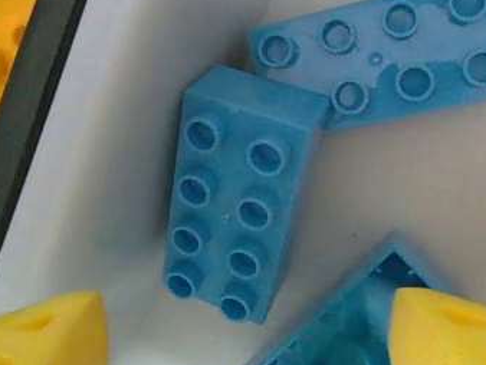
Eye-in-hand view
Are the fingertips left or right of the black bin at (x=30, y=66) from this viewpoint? right
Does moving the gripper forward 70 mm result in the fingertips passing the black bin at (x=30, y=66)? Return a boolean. true
